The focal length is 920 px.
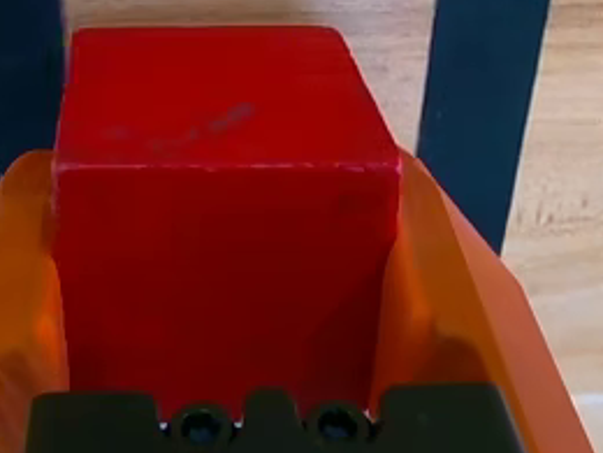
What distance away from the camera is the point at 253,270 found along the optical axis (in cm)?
10.9

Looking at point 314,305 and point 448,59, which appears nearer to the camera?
point 314,305

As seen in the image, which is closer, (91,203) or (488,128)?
(91,203)

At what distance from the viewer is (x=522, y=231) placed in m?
0.19

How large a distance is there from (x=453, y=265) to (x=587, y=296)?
9.8 cm

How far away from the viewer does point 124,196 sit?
10.1 cm

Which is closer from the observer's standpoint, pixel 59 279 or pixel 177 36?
pixel 59 279

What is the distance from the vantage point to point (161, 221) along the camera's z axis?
10.3 cm

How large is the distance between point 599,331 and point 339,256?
0.368 feet

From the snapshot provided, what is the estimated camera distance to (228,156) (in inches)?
4.00

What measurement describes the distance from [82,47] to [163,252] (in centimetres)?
3.5

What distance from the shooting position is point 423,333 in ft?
0.34

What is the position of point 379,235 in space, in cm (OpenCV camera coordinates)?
(0.9, 0.1, 10.9)

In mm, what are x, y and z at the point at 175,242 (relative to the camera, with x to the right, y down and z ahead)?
(-15, 2, 105)

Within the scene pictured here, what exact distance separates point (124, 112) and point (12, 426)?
0.04m

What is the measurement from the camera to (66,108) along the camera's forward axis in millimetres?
108

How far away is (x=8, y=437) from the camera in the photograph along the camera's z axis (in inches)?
3.56

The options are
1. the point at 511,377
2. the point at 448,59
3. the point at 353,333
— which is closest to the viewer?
the point at 511,377

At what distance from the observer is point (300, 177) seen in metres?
0.10

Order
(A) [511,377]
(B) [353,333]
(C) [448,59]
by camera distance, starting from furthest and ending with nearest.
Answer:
(C) [448,59] → (B) [353,333] → (A) [511,377]

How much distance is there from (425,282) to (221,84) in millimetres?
35

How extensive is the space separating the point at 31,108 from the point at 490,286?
8.3 centimetres

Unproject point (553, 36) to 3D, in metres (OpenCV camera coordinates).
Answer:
(0.043, -0.033, 0.164)
